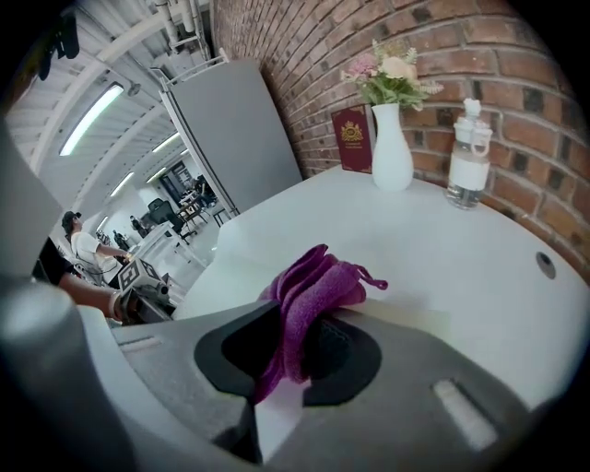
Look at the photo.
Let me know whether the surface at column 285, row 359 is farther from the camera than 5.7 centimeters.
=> yes
